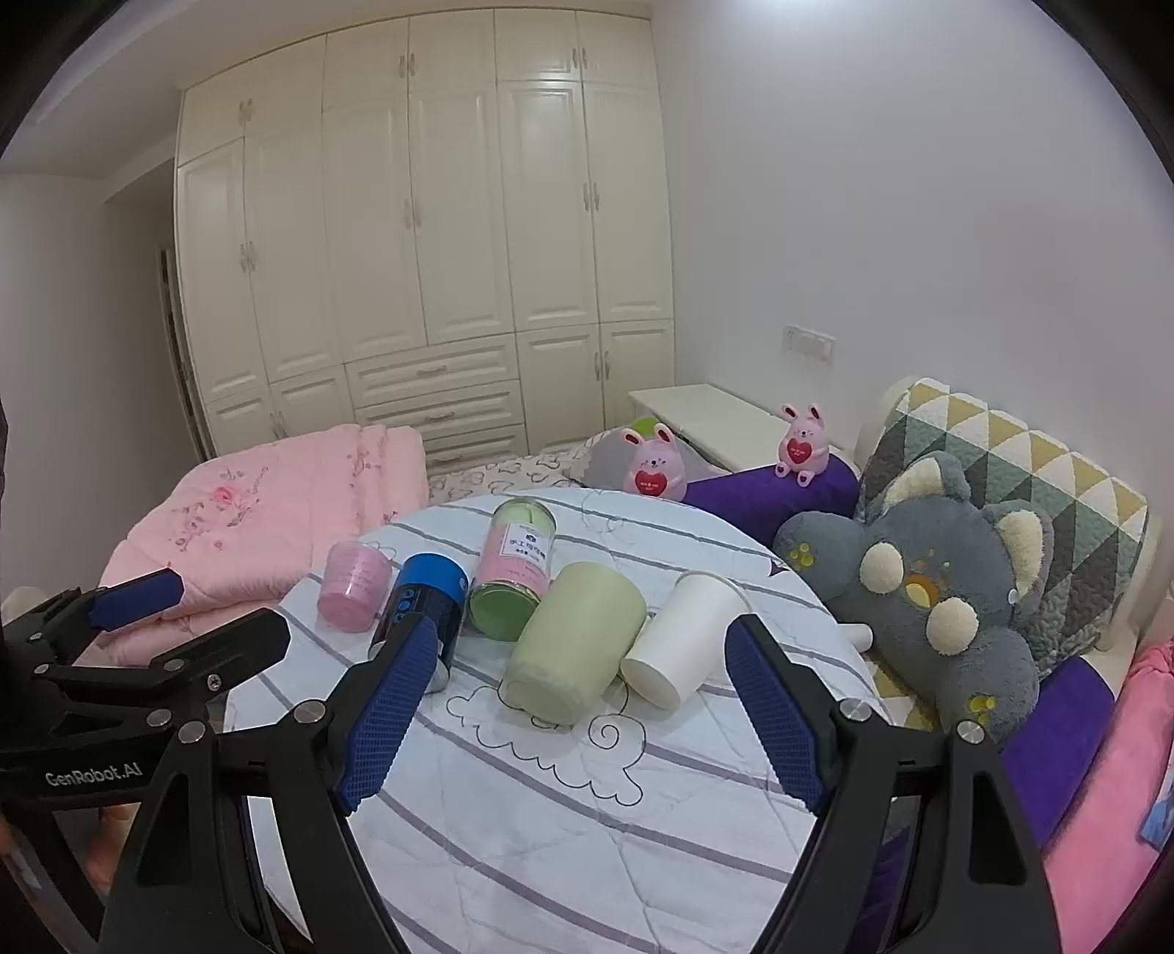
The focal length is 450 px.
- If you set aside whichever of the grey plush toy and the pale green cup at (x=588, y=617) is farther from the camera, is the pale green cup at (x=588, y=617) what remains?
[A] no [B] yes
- B
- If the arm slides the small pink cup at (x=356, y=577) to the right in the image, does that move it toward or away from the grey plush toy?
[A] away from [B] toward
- B
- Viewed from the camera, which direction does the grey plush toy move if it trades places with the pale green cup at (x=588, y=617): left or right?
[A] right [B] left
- B
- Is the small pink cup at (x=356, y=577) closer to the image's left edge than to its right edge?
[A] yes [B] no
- A
